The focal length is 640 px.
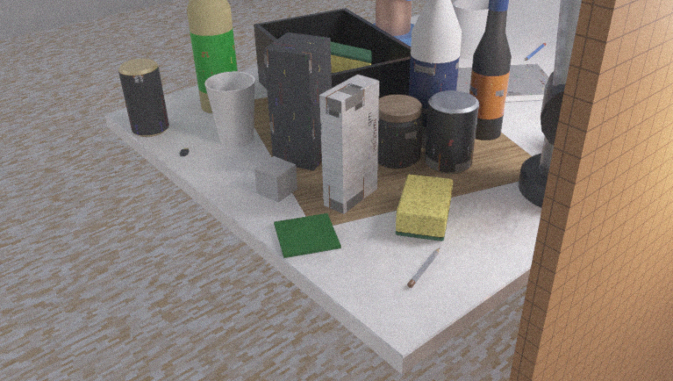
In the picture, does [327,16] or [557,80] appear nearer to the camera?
[557,80]

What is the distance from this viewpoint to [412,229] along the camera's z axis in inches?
33.40

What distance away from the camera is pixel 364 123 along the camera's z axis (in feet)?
2.847

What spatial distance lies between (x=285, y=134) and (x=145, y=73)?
26.7cm

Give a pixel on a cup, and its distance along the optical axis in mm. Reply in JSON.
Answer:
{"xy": [232, 106], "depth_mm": 1024}

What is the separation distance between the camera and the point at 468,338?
1.594 meters

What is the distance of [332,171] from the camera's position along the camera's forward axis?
0.878m

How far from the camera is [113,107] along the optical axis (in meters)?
2.755

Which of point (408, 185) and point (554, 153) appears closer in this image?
point (554, 153)

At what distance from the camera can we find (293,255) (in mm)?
826

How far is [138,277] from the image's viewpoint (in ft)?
5.941

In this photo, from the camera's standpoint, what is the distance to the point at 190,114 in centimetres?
118.4

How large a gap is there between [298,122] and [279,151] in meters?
0.069

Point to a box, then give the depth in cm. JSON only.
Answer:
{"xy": [349, 142], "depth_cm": 85.4}

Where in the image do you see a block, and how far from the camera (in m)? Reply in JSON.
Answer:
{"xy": [275, 178], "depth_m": 0.911}

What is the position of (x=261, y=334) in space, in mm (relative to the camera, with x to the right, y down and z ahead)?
(-192, 365, 1619)

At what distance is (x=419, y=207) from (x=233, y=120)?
1.198 ft

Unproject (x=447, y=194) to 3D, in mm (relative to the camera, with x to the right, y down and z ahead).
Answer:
(151, 5, 874)

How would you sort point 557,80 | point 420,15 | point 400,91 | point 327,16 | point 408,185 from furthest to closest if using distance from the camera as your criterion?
point 327,16, point 400,91, point 420,15, point 408,185, point 557,80

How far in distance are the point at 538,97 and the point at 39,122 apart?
2.178 m

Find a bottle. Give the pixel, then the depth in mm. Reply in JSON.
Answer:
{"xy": [491, 70], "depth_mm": 1007}
